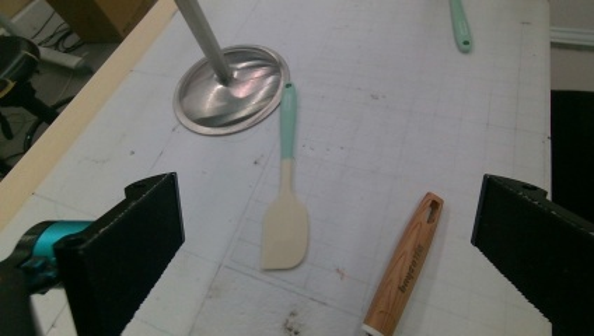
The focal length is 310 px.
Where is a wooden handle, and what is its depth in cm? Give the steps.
Location: (401, 276)
Opposite edges: (391, 259), (419, 271)
Span in the image = √((419 - 391)² + (271 - 259)²) = 30 px
Actual span ≈ 2.2 cm
Distance from the camera = focal length · actual span / span in the image = 310 · 2.2 / 30 = 22.7 cm
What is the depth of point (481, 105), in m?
0.30
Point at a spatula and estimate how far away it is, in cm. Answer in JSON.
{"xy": [285, 230], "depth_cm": 27.2}
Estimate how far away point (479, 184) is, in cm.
26.3
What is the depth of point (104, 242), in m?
0.06
